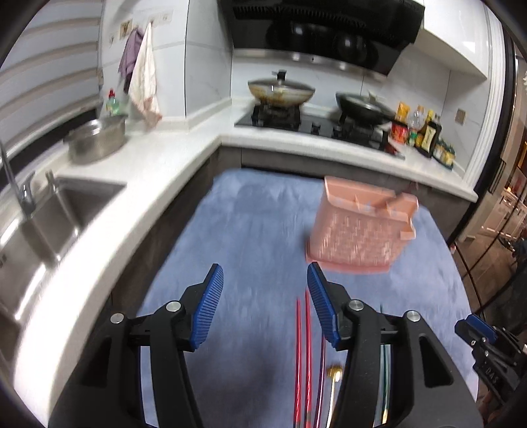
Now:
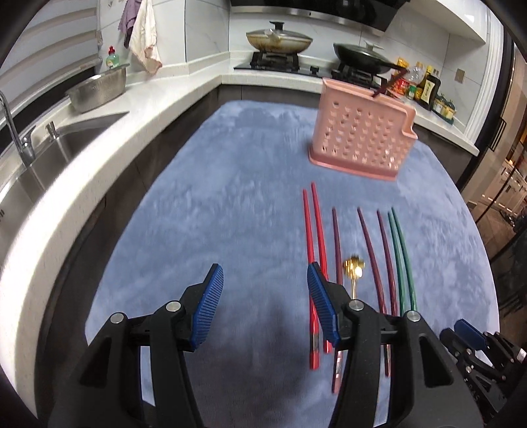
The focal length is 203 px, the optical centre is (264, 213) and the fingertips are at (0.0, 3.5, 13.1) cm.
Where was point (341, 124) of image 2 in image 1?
[340, 232]
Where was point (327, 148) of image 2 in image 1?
[325, 250]
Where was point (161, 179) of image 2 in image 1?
[163, 275]
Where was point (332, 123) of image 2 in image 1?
[331, 230]
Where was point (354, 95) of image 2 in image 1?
[355, 211]
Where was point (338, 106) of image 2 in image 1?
[338, 215]
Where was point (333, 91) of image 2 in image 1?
[334, 206]
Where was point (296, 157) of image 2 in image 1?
[293, 258]
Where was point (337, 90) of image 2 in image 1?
[338, 205]
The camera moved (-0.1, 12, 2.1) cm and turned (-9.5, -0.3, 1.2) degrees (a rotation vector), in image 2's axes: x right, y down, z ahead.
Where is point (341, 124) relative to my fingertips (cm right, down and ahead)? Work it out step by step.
Same point in image 1: (340, 232)
Lens distortion: too large to triangulate
Depth by eye ≈ 28.1 cm
Right of the camera ≈ 12.2 cm
Down from the camera ≈ -14.1 cm
Offset = (right, down, depth) − fingertips = (12.2, -14.1, 28.1) − (0.0, 3.5, 13.1) = (12.2, -17.6, 15.0) cm
Between the fingers? no
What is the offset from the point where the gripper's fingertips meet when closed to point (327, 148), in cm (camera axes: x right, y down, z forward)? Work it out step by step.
Same point in image 1: (325, 250)
Lens distortion: too large to triangulate
Depth by eye ≈ 31.9 cm
Right of the camera ≈ 10.8 cm
Down from the camera ≈ -11.0 cm
Offset = (right, down, depth) − fingertips = (10.8, -11.0, 31.9) − (0.0, 3.5, 13.1) = (10.8, -14.5, 18.8) cm
Between the fingers? no
